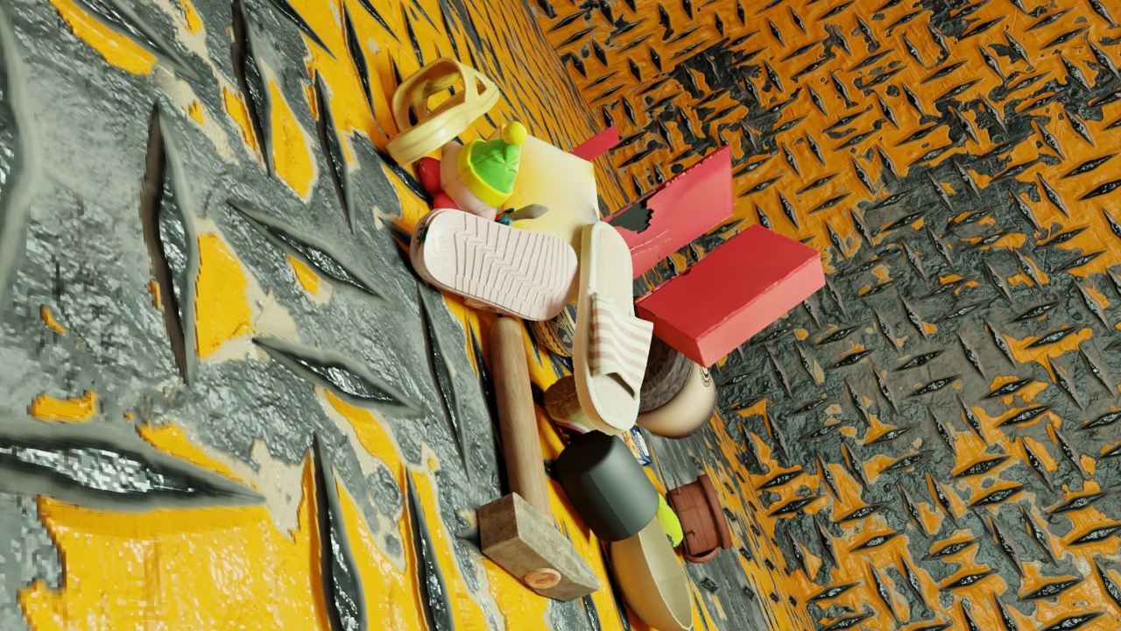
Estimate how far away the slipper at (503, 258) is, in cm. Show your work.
Opposite edges: (410, 241), (572, 287)
Physical span across the line of sight ≈ 17.5 cm
Apparent span = sqrt((572 - 410)^2 + (287 - 241)^2) = 168 px
Focal length ≈ 800 px
Depth = focal length * physical span / apparent span = 800 * 17.5 / 168 = 83.3 cm
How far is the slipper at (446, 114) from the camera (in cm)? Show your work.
Opposite edges: (387, 149), (484, 75)
Physical span across the line of sight ≈ 13.7 cm
Apparent span = sqrt((484 - 387)^2 + (149 - 75)^2) = 122 px
Depth = focal length * physical span / apparent span = 800 * 13.7 / 122 = 89.8 cm
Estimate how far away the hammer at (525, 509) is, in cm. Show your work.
Opposite edges: (490, 326), (574, 599)
Physical span across the line of sight ≈ 27.4 cm
Apparent span = sqrt((574 - 490)^2 + (599 - 326)^2) = 286 px
Depth = focal length * physical span / apparent span = 800 * 27.4 / 286 = 76.6 cm
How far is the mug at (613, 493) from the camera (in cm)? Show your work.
Opposite edges: (573, 438), (638, 532)
Physical span across the line of sight ≈ 12.6 cm
Apparent span = sqrt((638 - 573)^2 + (532 - 438)^2) = 114 px
Depth = focal length * physical span / apparent span = 800 * 12.6 / 114 = 88.4 cm
